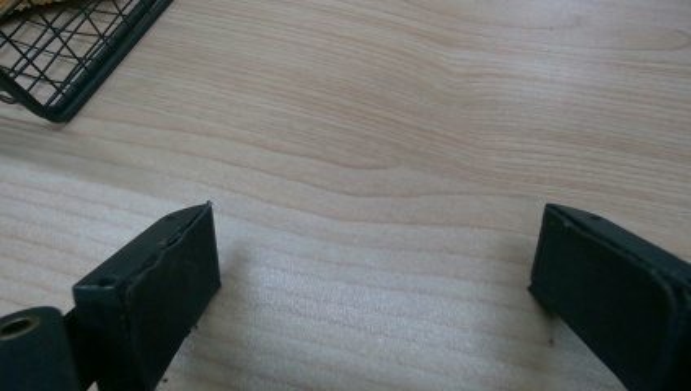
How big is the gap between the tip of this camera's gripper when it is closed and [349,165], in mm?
18

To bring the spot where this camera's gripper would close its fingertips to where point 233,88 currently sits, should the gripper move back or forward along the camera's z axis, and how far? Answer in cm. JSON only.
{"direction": "forward", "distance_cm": 1.9}

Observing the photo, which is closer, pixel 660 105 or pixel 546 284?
pixel 546 284

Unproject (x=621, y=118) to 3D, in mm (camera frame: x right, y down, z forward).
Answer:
(97, -27, 123)

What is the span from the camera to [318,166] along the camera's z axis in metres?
0.115

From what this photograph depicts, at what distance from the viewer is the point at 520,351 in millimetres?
89

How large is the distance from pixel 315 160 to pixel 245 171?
23 mm

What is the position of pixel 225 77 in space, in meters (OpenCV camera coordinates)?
(-0.045, -0.045, 0.134)

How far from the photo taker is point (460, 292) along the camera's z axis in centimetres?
9.6

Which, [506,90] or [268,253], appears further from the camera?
[506,90]

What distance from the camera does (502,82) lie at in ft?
0.431

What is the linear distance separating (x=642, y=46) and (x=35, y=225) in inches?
8.88

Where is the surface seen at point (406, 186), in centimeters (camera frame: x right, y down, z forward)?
(1.9, -0.3, 11.1)

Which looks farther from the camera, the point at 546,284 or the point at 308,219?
the point at 308,219

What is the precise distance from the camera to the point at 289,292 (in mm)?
96

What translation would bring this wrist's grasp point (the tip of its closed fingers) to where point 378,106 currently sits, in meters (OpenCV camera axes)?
(0.003, -0.038, 0.014)

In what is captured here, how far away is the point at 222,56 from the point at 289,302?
3.95 inches

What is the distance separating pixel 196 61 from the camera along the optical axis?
0.138 metres

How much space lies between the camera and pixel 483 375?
0.086 metres

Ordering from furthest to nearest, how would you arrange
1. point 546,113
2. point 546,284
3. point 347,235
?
point 546,113, point 347,235, point 546,284

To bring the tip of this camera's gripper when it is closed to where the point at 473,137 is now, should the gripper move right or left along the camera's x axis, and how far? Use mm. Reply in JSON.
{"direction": "right", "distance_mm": 35}

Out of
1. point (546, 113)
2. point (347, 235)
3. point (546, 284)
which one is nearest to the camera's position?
point (546, 284)

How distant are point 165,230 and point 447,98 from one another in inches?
4.02

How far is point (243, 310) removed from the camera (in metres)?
0.094

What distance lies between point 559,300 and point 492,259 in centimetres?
2.5

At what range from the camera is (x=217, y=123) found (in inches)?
4.87

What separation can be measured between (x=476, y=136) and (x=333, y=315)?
0.075 m
